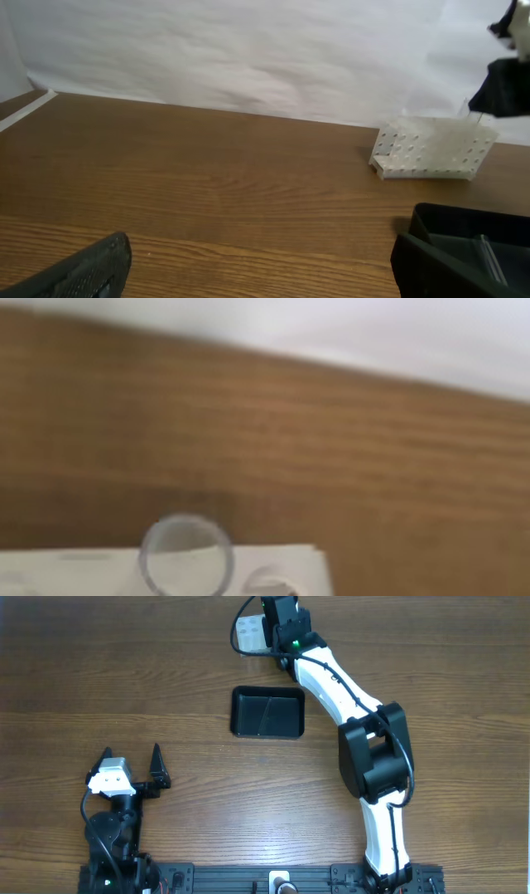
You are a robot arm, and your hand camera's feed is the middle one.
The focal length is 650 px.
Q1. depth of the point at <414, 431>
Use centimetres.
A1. 31.9

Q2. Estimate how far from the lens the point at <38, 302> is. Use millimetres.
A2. 283

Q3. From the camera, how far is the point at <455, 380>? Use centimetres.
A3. 33.8

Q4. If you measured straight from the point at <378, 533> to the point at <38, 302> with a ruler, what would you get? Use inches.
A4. 7.0

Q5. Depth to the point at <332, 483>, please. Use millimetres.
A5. 291

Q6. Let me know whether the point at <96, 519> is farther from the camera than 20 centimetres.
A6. yes

